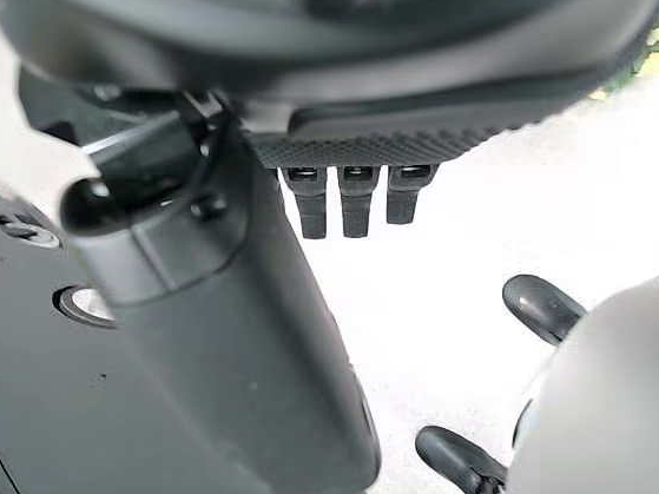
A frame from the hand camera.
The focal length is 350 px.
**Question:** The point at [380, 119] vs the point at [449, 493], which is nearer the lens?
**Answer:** the point at [380, 119]

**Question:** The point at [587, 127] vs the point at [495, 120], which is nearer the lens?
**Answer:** the point at [495, 120]

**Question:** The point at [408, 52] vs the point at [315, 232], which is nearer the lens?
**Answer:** the point at [408, 52]

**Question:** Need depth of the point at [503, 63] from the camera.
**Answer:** roughly 53 mm

